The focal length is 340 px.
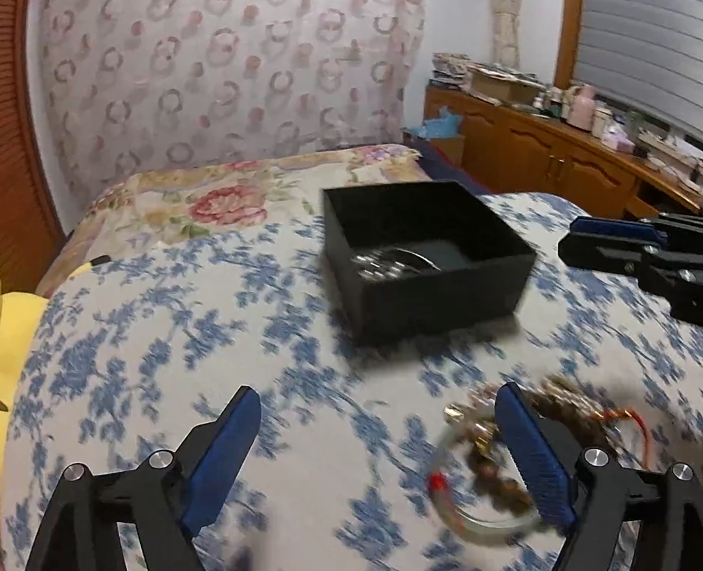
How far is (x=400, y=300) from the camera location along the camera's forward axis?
19.7 centimetres

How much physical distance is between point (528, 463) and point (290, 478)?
11.9 centimetres

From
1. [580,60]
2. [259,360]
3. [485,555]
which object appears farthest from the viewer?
[580,60]

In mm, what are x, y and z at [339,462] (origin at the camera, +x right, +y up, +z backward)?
(-7, -91, -158)

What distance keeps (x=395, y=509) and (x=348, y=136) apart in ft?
7.130

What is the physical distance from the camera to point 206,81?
152.2 cm

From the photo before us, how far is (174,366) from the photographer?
0.203 m

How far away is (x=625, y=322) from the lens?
0.770ft

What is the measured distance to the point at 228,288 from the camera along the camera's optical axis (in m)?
0.264

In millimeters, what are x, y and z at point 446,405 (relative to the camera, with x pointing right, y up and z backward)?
(55, -70, -185)

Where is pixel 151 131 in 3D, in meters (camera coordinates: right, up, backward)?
(-1.154, 0.878, -1.558)

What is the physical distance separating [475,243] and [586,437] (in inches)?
7.48

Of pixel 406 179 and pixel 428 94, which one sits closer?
pixel 406 179

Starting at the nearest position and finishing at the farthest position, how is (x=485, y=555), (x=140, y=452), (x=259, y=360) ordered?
1. (x=485, y=555)
2. (x=140, y=452)
3. (x=259, y=360)

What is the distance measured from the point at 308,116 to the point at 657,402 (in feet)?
6.885

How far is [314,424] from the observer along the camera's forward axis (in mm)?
176

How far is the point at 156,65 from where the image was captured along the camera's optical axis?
134.1cm

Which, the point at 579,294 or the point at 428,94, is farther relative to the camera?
the point at 428,94

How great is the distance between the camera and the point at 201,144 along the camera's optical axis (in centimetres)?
173.7

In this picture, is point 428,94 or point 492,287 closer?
point 492,287

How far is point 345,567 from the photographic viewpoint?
115 mm

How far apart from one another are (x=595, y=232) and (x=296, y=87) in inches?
78.90

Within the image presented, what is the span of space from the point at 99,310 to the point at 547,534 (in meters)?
0.361
